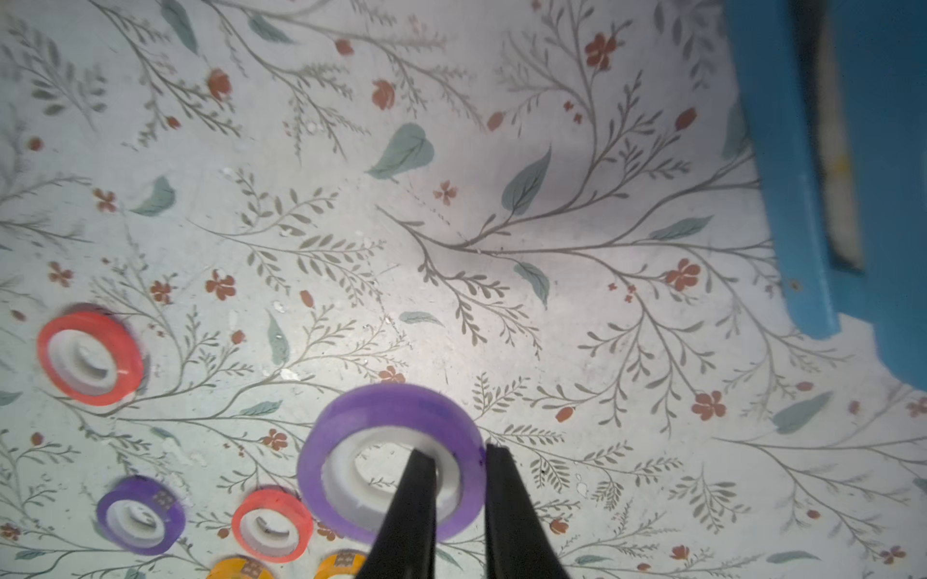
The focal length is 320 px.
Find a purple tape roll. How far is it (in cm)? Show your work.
Position in the image: (140, 513)
Endpoints: (113, 489), (170, 546)
Size in the image = √((170 − 113)² + (546 − 489)²) = 81 px
Physical size ≈ 5.3 cm
Distance = focal length × physical size ÷ size in the image = 320 × 5.3 ÷ 81 = 20.9 cm
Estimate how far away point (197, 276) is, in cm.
18.0
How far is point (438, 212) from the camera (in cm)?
16.3
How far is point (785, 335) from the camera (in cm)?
17.1
